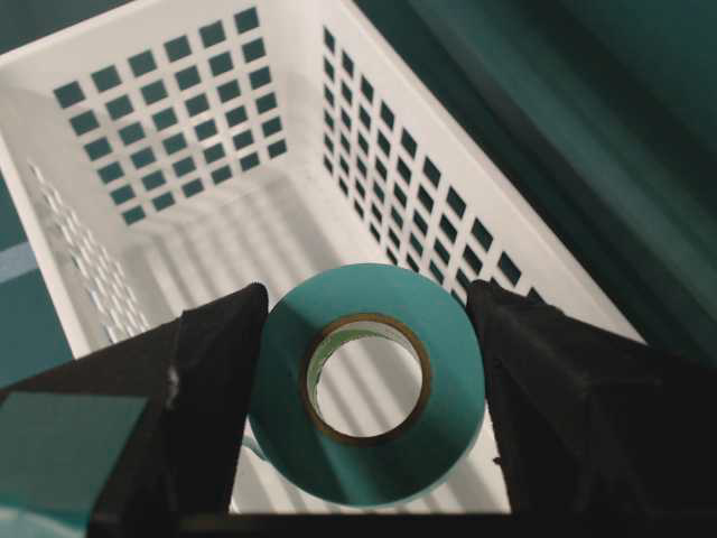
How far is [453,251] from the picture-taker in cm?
26.8

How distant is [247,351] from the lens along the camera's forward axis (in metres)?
0.14

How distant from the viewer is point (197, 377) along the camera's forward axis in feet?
0.34

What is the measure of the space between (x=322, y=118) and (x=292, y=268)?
0.241ft

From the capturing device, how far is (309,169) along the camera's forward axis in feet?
1.25

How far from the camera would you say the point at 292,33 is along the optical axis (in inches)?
12.24

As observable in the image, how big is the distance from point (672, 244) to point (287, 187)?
187 mm

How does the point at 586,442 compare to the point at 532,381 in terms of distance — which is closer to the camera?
the point at 586,442

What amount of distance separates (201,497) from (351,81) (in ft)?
0.70

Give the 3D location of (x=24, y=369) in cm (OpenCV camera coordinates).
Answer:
(-15.4, 4.2, 33.9)

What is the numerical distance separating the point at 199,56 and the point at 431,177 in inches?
4.50

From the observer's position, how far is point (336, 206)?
0.37 metres

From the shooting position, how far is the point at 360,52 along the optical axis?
27.2 cm

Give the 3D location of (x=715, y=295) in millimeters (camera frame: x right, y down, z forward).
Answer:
(151, 7, 304)

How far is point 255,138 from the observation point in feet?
1.16

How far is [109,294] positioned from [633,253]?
0.756 ft

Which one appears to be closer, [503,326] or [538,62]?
[503,326]

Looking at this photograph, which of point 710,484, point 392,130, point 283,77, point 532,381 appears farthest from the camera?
point 283,77

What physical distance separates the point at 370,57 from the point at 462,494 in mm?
178

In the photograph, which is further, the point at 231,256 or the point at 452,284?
the point at 231,256

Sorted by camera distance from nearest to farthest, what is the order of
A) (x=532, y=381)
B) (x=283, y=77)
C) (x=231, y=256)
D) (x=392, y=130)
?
(x=532, y=381), (x=392, y=130), (x=283, y=77), (x=231, y=256)

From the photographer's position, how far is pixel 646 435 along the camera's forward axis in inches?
3.17

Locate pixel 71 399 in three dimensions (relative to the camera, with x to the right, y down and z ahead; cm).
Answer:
(-3.4, 1.4, 8.7)
